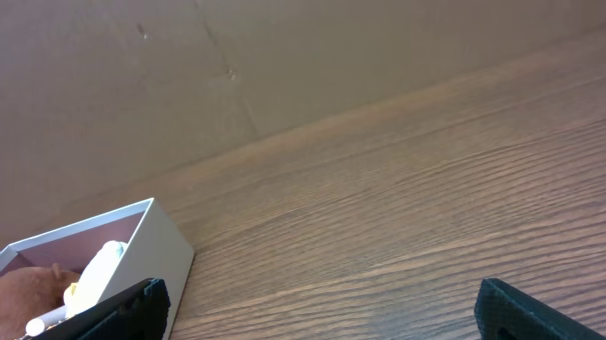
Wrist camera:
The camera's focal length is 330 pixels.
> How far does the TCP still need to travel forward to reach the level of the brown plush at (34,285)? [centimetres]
18 cm.
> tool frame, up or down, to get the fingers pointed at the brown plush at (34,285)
Down.
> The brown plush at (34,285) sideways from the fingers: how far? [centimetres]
29 cm left.
